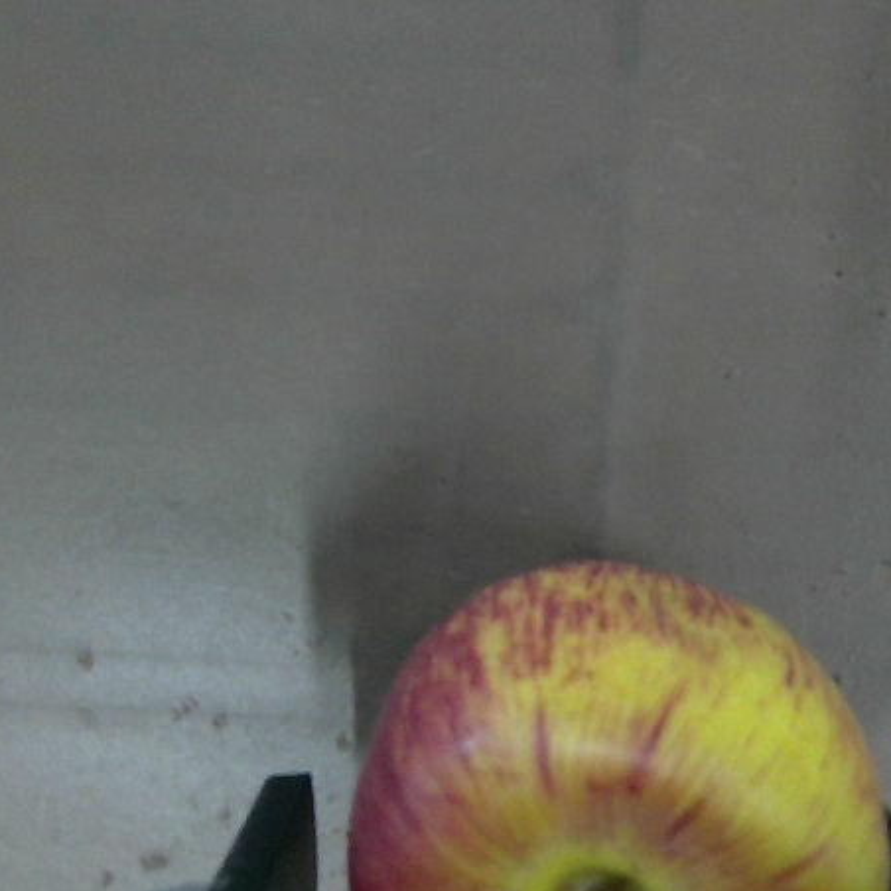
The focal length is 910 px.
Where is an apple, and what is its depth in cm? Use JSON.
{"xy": [614, 759], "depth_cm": 9.6}
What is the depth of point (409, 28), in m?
0.14
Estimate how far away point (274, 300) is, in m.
0.14
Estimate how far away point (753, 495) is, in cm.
14.9
